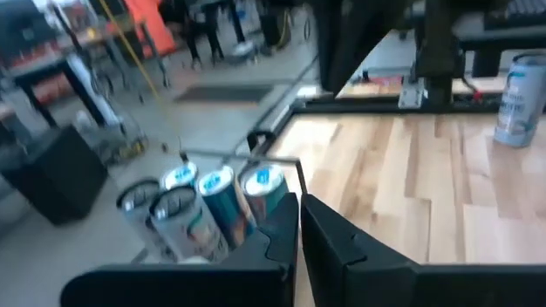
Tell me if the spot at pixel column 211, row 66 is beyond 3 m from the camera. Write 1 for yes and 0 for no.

1

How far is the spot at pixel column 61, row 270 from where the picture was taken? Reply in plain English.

1.73 m from the camera.

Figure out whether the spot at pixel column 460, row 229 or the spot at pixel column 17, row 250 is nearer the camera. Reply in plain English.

The spot at pixel column 460, row 229 is closer.

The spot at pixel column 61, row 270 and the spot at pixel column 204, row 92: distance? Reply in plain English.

The distance is about 2.63 m.

